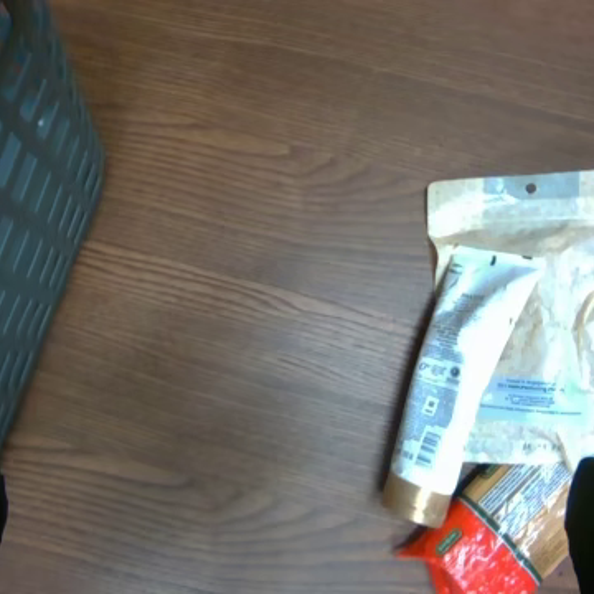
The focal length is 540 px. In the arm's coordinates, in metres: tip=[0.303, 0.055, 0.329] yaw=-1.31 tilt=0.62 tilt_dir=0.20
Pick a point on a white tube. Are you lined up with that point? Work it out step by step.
White tube: at (492, 278)
Where the gripper would land if lowered vertically: (258, 407)
Error right in the image ~ 0.176 m
Error up in the image ~ 0.101 m
Image right, in the arm's axes = (cos(yaw), sin(yaw)) = (cos(-1.31), sin(-1.31)) = (0.258, -0.966)
Image up, in the arm's axes = (-sin(yaw), cos(yaw)) = (0.966, 0.258)
Move = error right * image right + error up * image up = 0.176 * (0.258, -0.966) + 0.101 * (0.966, 0.258) = (0.143, -0.144) m
Target = tip + move = (0.303, 0.055) + (0.143, -0.144) = (0.446, -0.089) m
Length of the move = sqrt(0.143**2 + (-0.144)**2) = 0.203 m
Lined up (within 0.02 m)? 0.203 >= 0.02, so no
